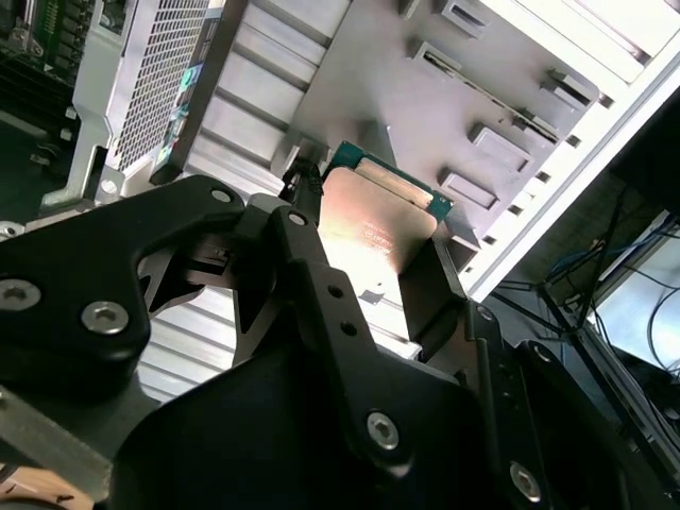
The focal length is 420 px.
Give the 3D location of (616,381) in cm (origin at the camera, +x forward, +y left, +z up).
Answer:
(113.9, -76.1, -35.7)

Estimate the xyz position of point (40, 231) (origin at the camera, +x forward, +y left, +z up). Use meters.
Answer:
(0.073, 0.052, 0.004)

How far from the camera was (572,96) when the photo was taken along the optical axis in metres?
0.330

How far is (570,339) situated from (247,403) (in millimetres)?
1250

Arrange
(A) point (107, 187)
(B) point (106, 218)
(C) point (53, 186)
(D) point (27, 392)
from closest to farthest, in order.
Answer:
(D) point (27, 392) → (B) point (106, 218) → (A) point (107, 187) → (C) point (53, 186)

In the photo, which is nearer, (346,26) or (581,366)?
(346,26)

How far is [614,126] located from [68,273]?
0.437 metres

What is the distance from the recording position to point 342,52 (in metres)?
0.340

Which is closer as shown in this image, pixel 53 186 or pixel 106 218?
pixel 106 218

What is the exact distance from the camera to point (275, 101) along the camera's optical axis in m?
0.366

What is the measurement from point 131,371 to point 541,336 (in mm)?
1725

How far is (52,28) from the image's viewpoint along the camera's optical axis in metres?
0.322

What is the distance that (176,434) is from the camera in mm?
57

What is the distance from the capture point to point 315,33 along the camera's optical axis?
0.338 m

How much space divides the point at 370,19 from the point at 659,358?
167.8 cm

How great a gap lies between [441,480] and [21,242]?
0.080 m

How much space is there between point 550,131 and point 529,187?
6.9 centimetres

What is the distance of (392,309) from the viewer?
0.483m

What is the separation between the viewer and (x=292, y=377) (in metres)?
0.074

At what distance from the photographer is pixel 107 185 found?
0.243m

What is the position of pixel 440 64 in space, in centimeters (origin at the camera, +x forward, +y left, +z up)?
(32.2, -7.8, 14.4)

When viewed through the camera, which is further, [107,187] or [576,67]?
[576,67]

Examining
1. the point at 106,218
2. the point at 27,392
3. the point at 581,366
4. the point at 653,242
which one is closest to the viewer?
the point at 27,392
